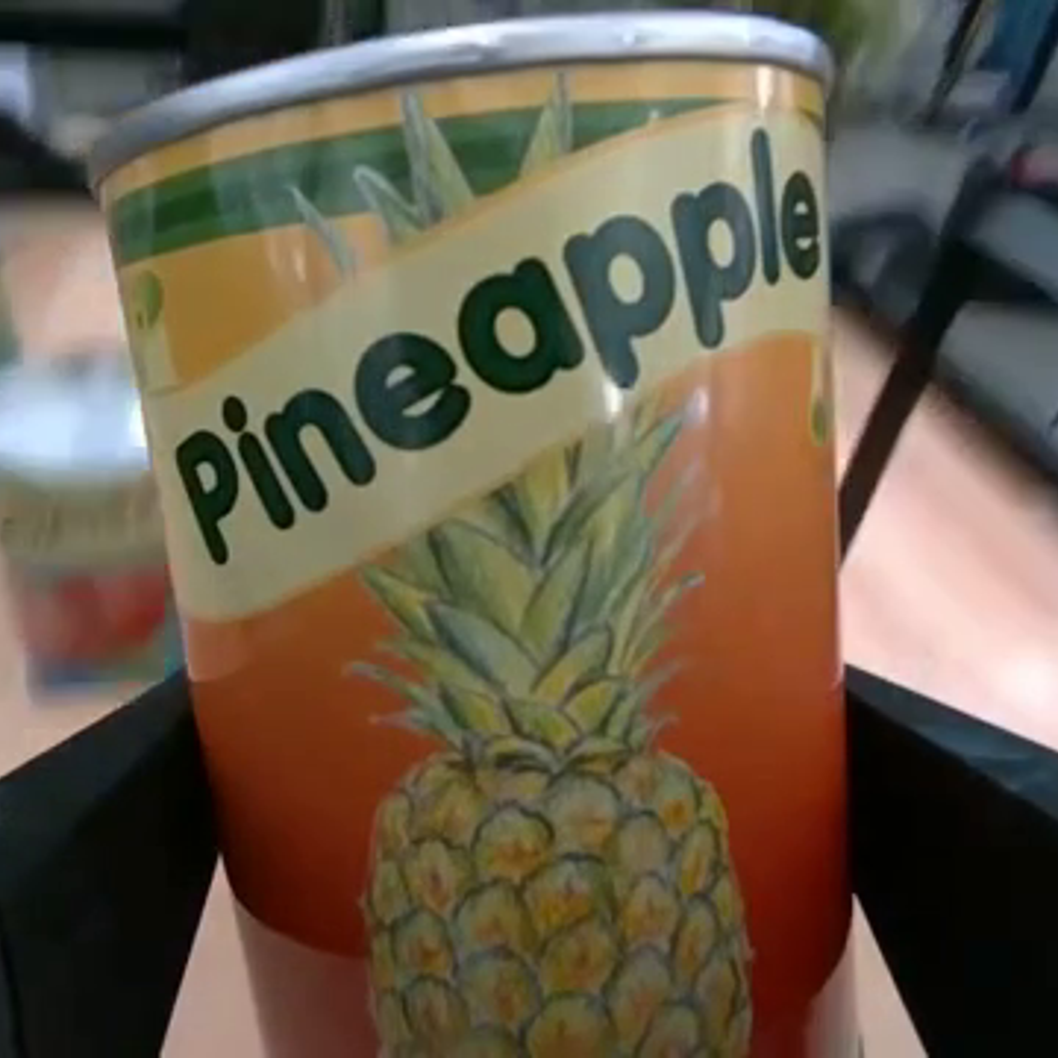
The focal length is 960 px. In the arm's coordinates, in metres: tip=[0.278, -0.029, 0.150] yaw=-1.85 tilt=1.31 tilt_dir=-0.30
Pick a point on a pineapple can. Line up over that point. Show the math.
Pineapple can: at (521, 559)
Spot straight below the gripper: (533, 699)
Offset right in the picture ≈ -0.008 m
Offset up in the picture ≈ -0.021 m (measured parallel to the ground, though from here the point appears above the landing spot)
Picture right, in the arm's axes = (cos(yaw), sin(yaw)) = (cos(-1.85), sin(-1.85)) = (-0.276, -0.961)
Picture up, in the arm's axes = (-sin(yaw), cos(yaw)) = (0.961, -0.276)
Move = offset right · picture right + offset up · picture up = -0.008 · (-0.276, -0.961) + (-0.021) · (0.961, -0.276) = (-0.018, 0.013) m
New position = tip + move = (0.278, -0.029) + (-0.018, 0.013) = (0.260, -0.016) m
Length of the move = √((-0.018)² + 0.013²) = 0.022 m
Lined up before the move (within 0.02 m)? 0.022 ≥ 0.02, so no
